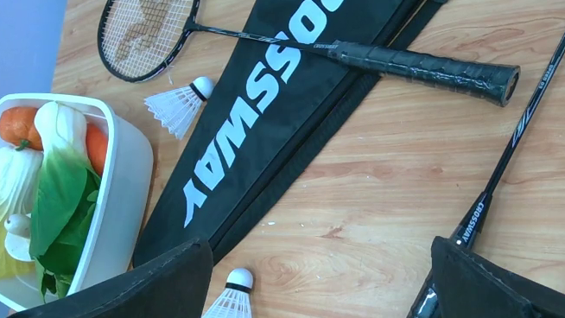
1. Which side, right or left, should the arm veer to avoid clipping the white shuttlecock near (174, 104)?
right
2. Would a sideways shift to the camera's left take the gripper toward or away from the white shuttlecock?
toward
